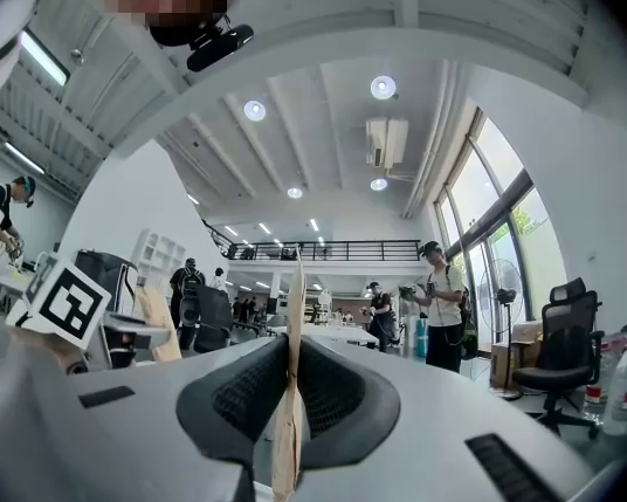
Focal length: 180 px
Query: quick q: the surface at <359, 282> under 3 m from the cam? Answer yes or no.
Result: No
Query: what is distance of the surface at <261, 212> to the camera
In metres, please. Digits only.
Result: 6.94
Query: depth check: the surface at <399, 280> beyond the surface at <218, 225>? Answer yes or no.
Result: No
Query: How far does the surface at <214, 176> lie from the point of view of this shot, in metres? Digits only.
Result: 5.96
Query: Out of the surface at <399, 269> and the surface at <162, 263>, which is closer in?
Result: surface at <162, 263>
Query: Length of the straight line joining the surface at <399, 280> and the surface at <162, 263>, in metres? Digits only.
Result: 6.58
